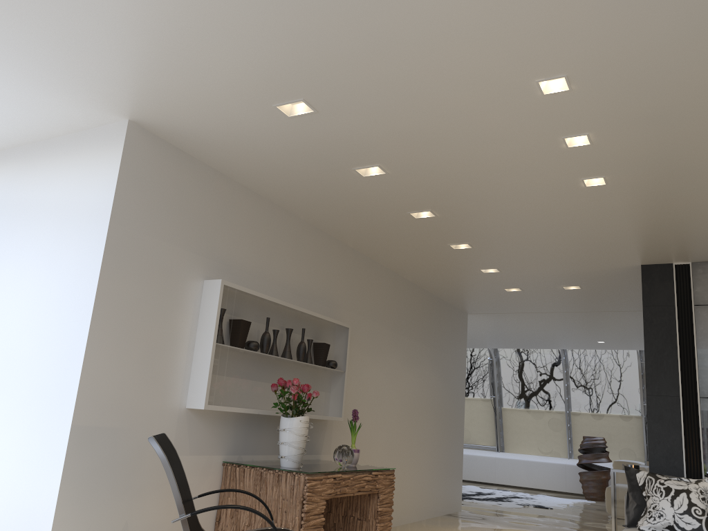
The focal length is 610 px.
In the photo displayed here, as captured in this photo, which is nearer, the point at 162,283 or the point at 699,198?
the point at 162,283

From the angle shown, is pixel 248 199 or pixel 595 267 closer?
pixel 248 199

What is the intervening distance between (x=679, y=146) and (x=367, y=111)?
1.93 m

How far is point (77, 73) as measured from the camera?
3.49 meters

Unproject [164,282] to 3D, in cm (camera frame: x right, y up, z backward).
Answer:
(-130, -12, -419)

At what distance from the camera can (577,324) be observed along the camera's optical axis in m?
9.74

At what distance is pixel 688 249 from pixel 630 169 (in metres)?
2.06

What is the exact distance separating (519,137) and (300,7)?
66.3 inches

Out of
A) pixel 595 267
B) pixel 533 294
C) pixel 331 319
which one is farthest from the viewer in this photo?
pixel 533 294

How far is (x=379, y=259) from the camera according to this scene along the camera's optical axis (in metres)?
6.88

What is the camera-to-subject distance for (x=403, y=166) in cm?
437

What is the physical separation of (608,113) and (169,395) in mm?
3282

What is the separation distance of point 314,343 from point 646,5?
12.3 ft

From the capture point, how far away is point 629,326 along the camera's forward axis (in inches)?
377

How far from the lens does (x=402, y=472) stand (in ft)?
23.8

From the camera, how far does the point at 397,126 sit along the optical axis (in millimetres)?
3794

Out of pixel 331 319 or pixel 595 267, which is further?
pixel 595 267

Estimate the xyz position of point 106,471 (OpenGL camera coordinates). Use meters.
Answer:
(-1.50, -1.24, -3.70)

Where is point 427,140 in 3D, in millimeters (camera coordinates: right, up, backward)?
(474, 807, -3945)

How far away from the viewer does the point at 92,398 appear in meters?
3.65

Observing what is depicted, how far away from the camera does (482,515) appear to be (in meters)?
8.61

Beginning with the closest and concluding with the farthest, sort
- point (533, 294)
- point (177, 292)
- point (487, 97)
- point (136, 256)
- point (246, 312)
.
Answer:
point (487, 97), point (136, 256), point (177, 292), point (246, 312), point (533, 294)

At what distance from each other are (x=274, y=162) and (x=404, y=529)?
15.0 ft
